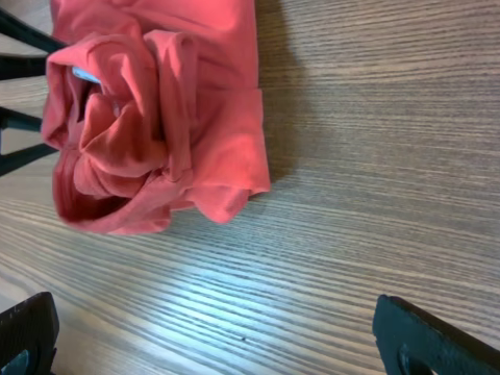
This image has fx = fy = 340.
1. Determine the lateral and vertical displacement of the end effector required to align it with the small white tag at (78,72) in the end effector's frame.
left by 3.5 in and up by 2.0 in
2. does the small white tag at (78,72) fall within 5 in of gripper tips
no
